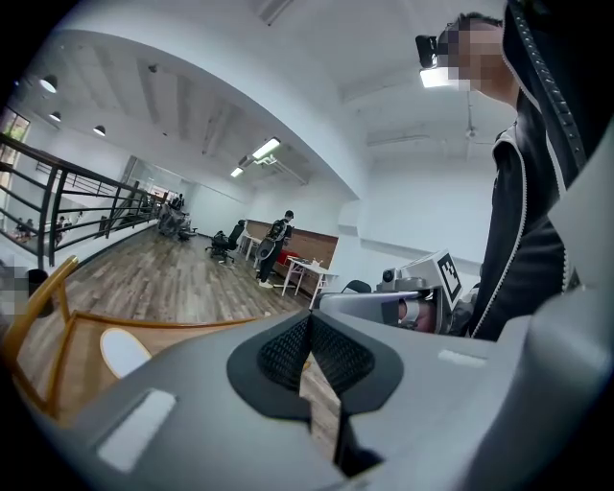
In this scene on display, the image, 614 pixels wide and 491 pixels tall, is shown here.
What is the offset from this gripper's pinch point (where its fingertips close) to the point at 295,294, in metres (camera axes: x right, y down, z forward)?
(-0.303, 1.100, 2.787)

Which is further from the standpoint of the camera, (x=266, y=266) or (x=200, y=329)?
(x=266, y=266)

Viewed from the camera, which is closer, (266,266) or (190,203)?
(266,266)

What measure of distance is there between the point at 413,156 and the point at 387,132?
637 mm

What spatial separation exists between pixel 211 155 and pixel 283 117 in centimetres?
533.3

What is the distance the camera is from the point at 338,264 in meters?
2.58

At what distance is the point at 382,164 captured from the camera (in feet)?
7.94

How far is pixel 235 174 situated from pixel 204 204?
1.69 metres

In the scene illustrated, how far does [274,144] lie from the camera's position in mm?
2649

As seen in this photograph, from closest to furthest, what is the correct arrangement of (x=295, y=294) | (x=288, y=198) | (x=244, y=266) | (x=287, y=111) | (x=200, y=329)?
(x=200, y=329)
(x=287, y=111)
(x=295, y=294)
(x=244, y=266)
(x=288, y=198)

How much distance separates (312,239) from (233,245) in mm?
2144

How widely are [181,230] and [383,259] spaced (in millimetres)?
5220

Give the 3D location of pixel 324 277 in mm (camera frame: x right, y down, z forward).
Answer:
(271, 654, 2440)

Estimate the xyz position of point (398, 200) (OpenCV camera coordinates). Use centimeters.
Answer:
(145.7, -63.7, 209.0)

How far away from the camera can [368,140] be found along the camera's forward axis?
2.22 metres

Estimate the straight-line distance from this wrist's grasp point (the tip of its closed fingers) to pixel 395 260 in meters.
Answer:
2.31

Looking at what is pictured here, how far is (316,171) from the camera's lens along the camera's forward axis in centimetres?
373.2

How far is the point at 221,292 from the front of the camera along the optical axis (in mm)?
1874

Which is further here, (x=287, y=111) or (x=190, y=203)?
(x=190, y=203)

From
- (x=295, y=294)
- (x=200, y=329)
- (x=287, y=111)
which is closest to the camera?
(x=200, y=329)

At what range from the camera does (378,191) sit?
2363 mm

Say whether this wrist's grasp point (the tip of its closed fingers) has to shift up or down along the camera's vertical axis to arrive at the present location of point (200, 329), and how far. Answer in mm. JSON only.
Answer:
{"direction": "down", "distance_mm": 233}

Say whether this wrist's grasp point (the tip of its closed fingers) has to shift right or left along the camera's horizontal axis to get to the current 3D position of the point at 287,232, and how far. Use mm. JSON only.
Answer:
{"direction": "left", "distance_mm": 445}

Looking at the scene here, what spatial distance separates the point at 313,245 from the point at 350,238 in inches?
40.45

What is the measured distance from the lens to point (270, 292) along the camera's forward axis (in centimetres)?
260.9

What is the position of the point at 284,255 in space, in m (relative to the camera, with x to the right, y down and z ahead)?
(-0.504, 0.320, 2.909)

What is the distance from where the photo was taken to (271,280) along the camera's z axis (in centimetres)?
327.8
